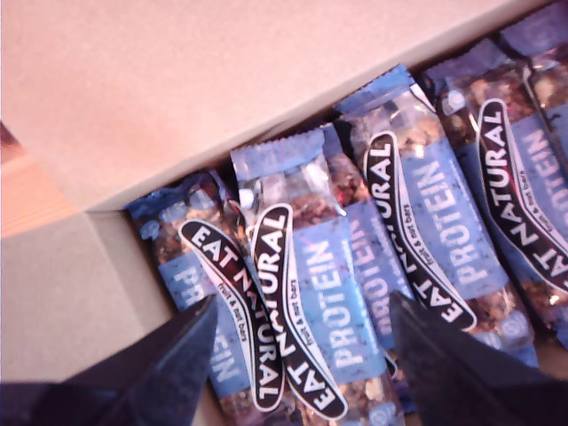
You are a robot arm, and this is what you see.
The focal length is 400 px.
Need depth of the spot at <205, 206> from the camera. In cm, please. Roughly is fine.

18 cm.

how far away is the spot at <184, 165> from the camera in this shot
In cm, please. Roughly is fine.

16 cm.

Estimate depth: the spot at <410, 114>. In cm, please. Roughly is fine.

17 cm.

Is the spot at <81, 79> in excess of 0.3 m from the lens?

No.

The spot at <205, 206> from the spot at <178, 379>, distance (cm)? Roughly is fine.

10 cm.

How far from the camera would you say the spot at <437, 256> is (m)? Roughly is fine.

0.17 m.

